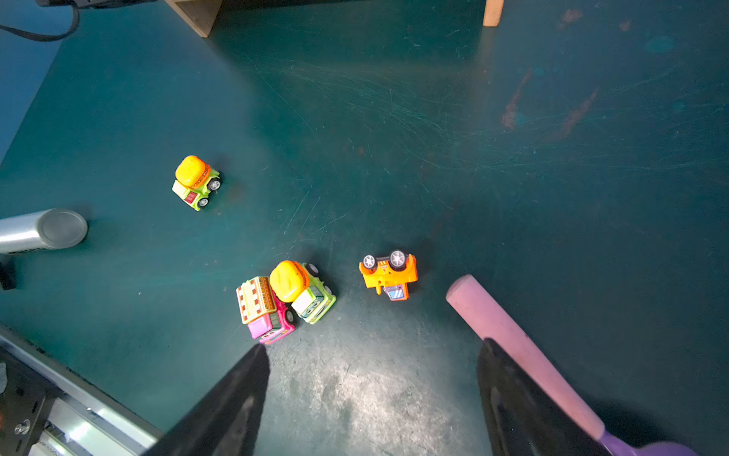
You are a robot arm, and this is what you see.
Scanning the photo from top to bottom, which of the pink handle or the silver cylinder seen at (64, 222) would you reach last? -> the pink handle
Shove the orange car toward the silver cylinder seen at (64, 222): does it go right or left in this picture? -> left
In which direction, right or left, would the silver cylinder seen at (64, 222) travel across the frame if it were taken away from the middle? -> left
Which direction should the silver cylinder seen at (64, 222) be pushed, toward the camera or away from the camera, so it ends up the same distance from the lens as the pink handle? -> toward the camera
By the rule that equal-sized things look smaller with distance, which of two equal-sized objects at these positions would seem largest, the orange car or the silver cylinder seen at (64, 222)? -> the orange car
